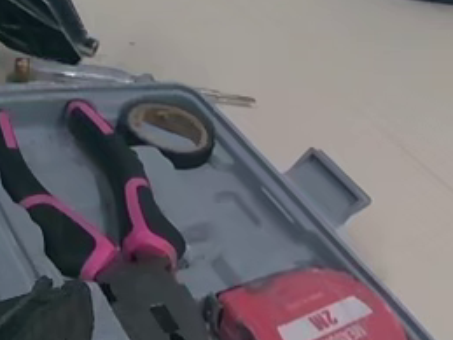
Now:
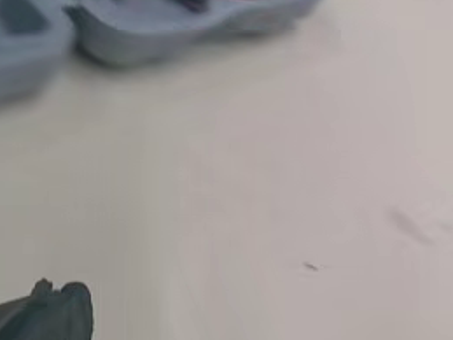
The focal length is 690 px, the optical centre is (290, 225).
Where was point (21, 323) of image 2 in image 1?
on the gripper
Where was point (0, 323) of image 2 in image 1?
on the gripper
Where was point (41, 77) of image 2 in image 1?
out of view
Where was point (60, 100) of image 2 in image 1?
out of view
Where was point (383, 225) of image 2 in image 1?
out of view
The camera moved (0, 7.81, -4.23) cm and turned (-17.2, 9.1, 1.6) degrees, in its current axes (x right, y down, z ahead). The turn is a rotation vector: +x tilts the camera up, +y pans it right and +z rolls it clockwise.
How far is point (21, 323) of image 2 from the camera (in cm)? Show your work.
Same point in image 1: it moves with the camera, so can't triangulate
Depth by eye: about 7.6 cm
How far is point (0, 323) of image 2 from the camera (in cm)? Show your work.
Same point in image 1: it moves with the camera, so can't triangulate
Depth by eye: about 7.4 cm
